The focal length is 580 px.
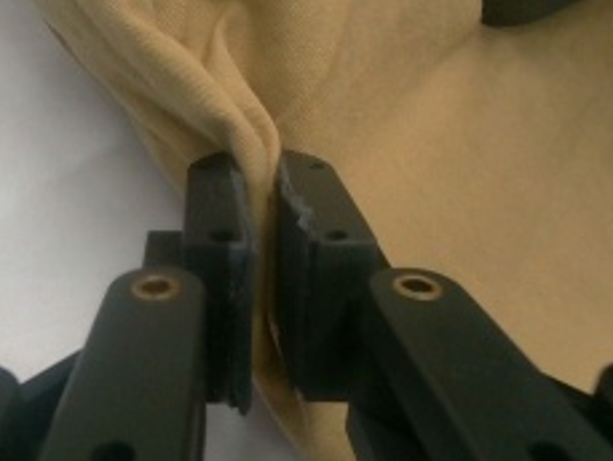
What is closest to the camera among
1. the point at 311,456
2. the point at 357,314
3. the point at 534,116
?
the point at 357,314

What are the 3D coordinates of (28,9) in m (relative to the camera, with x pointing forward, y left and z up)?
(0.130, 0.065, 0.052)

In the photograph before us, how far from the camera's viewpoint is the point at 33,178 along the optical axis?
0.114 metres

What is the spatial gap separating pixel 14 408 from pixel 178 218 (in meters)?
0.070

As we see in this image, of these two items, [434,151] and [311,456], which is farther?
[434,151]

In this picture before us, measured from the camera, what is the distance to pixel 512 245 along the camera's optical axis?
0.148 metres

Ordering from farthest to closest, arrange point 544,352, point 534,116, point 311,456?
1. point 534,116
2. point 544,352
3. point 311,456

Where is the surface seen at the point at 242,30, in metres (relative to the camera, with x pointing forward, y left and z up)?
(0.108, 0.012, 0.037)

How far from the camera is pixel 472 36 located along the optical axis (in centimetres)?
16.1

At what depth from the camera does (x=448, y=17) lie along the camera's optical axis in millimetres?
147

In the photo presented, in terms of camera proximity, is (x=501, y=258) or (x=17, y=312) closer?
(x=17, y=312)

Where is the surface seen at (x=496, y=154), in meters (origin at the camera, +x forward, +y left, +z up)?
(0.155, -0.046, 0.019)

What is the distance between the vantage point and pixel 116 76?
0.101 m

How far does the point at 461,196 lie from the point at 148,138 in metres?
0.075

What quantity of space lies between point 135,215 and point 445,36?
8.7cm

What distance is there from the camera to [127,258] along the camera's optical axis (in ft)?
0.380

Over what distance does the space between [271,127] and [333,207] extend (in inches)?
0.88

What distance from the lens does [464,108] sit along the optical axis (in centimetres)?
15.5

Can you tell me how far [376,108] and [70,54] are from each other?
0.071 metres

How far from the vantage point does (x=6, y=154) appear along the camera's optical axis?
0.114m

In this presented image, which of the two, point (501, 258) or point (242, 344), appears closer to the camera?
point (242, 344)

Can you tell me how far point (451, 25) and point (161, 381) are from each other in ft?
0.400

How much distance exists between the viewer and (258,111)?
100 millimetres
